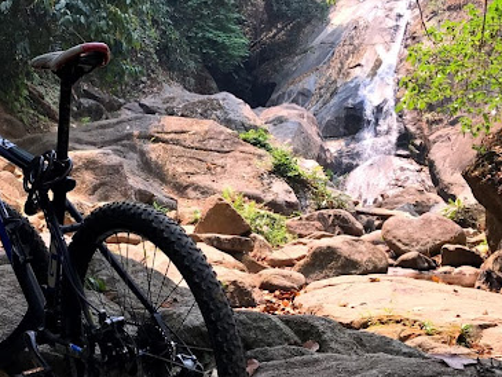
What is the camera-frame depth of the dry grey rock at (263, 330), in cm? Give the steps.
Opposite edges: (242, 341), (297, 336)
Actual size across the view ~ 24.8 cm
Apparent size = sqrt((297 - 242)**2 + (341 - 336)**2) = 55 px
Focal length ~ 770 px
Depth = focal length * actual size / apparent size = 770 * 24.8 / 55 = 347.2 cm
